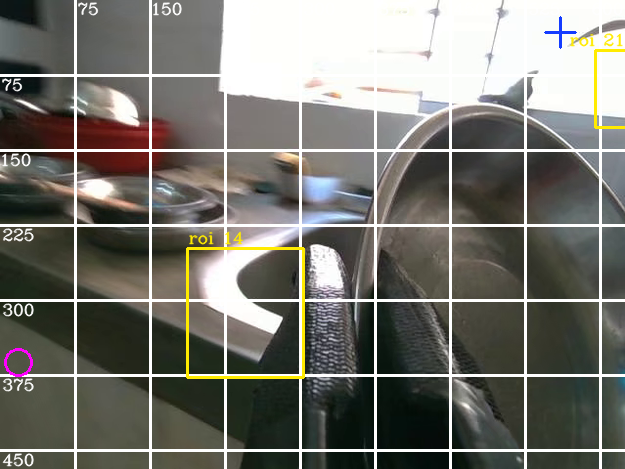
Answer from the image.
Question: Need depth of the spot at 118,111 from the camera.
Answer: About 31.7 in

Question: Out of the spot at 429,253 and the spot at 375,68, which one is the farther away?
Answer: The spot at 375,68

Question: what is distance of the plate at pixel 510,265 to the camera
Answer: About 6.5 in

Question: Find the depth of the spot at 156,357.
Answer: About 13.2 in

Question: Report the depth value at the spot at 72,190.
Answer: About 13.7 in

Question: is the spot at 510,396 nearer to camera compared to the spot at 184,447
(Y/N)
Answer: Y

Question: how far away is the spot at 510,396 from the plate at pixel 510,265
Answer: About 2.0 in

